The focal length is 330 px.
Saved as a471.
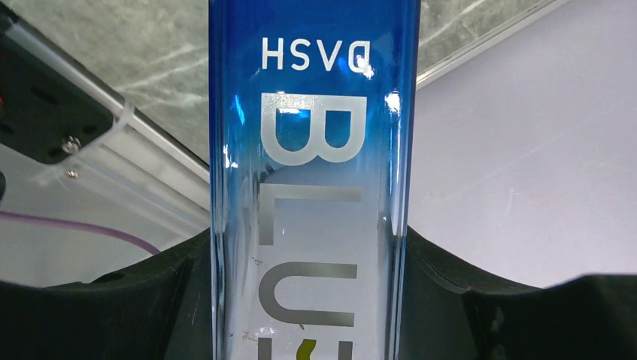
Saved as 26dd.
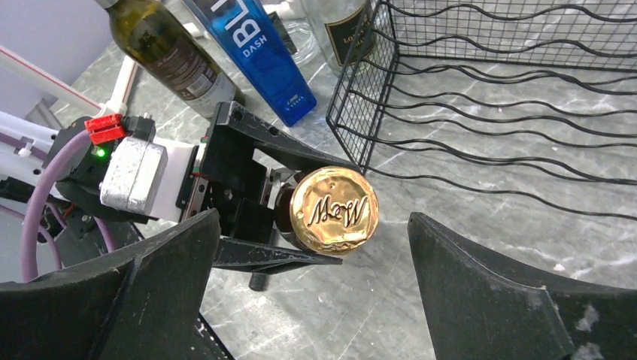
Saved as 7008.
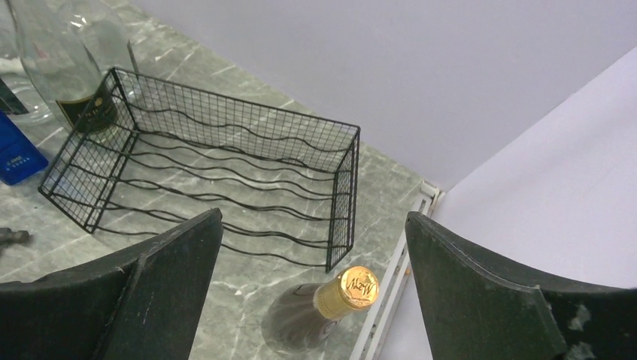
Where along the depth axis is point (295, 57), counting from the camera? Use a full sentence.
The distance between the camera and point (295, 57) comes out to 0.629 m.
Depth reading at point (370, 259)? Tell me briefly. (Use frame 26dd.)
Looking through the camera, point (370, 259) is about 0.391 m away.
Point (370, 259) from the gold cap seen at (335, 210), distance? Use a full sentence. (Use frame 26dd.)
The distance of point (370, 259) from the gold cap seen at (335, 210) is about 0.307 m.
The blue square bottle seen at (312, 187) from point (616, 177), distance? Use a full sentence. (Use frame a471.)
The vector from the blue square bottle seen at (312, 187) to point (616, 177) has a length of 0.295 m.
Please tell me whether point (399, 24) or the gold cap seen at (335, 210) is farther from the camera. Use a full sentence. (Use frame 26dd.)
Between the gold cap seen at (335, 210) and point (399, 24), the one that lies farther from the camera is point (399, 24).
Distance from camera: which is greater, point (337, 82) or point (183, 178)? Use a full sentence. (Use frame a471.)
Comparing point (337, 82) with point (183, 178), the object at greater depth is point (183, 178).
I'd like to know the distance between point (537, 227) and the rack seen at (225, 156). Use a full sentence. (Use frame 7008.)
The rack seen at (225, 156) lies at a distance from point (537, 227) of about 0.490 m.
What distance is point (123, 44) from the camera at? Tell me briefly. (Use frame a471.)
The camera sees point (123, 44) at a depth of 0.225 m.
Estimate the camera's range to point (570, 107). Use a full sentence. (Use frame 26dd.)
The distance between the camera and point (570, 107) comes out to 0.376 m.
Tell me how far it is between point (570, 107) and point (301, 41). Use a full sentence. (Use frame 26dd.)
A straight line from point (570, 107) to point (301, 41) would be 0.386 m long.
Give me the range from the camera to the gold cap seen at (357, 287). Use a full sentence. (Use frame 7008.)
The gold cap seen at (357, 287) appears at a camera distance of 0.218 m.
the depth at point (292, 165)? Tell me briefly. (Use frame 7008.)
Point (292, 165) appears at a camera distance of 0.626 m.
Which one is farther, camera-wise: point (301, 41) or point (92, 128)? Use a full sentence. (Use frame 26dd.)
Of the pair point (301, 41) and point (92, 128), the one farther out is point (301, 41).
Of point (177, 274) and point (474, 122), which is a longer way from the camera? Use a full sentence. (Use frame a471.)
Out of point (177, 274) and point (474, 122), the one further from the camera is point (474, 122).
